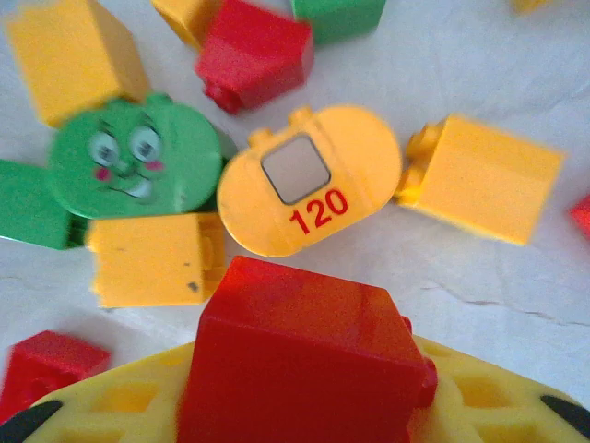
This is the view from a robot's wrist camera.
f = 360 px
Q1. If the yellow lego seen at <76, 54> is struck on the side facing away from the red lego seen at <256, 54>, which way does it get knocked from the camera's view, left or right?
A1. right

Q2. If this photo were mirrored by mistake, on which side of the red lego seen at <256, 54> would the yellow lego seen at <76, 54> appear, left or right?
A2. right

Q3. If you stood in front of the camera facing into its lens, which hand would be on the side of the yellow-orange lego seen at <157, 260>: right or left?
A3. right

